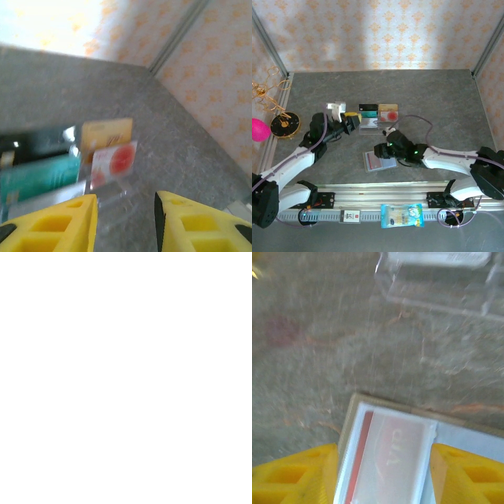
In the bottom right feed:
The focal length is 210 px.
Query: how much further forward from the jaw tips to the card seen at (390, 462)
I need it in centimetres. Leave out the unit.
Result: 4.9
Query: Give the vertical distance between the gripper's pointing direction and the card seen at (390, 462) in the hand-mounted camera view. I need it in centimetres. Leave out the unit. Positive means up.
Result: -6.2
